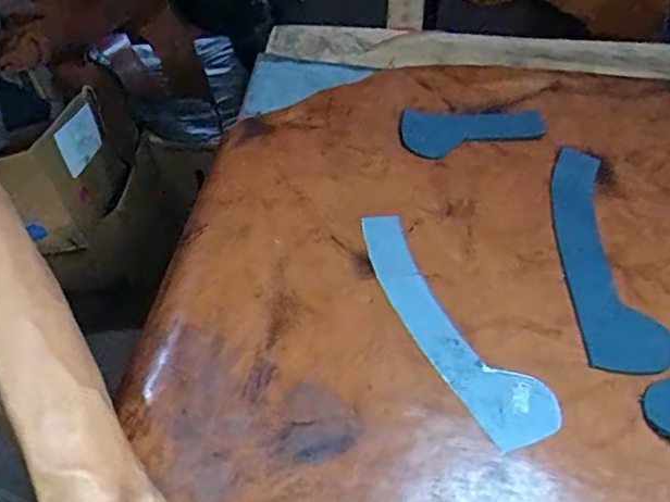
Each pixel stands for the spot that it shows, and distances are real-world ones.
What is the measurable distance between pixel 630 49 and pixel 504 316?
0.38 meters

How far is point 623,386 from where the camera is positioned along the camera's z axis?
16.22 inches

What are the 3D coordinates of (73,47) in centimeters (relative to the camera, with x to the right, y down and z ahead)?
(-63.4, -49.5, 150.2)

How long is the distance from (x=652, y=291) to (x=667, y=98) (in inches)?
9.08

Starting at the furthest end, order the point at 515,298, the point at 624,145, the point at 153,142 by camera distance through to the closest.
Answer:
the point at 153,142, the point at 624,145, the point at 515,298

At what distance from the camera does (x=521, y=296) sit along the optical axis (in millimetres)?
455

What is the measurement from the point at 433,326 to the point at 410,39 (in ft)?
1.14

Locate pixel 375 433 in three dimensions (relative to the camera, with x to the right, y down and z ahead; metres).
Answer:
(0.025, 0.110, 0.385)

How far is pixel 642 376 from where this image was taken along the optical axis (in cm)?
41.4

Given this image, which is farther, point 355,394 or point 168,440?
point 355,394

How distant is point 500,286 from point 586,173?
0.14 meters

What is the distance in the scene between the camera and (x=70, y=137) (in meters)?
1.25

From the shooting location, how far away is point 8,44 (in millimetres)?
1495

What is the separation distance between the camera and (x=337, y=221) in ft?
1.63

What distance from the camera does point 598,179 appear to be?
0.53 metres

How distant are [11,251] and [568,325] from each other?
350 millimetres

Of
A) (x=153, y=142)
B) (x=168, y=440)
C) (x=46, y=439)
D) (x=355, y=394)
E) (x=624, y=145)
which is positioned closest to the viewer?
(x=46, y=439)

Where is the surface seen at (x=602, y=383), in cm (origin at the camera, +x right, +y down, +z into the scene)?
(17.0, 8.4, 41.4)

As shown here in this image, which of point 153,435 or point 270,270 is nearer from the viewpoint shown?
point 153,435

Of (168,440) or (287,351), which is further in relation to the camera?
(287,351)

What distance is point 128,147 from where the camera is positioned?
1.49 metres

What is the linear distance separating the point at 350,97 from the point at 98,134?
90.7 cm

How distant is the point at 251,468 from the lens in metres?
0.37
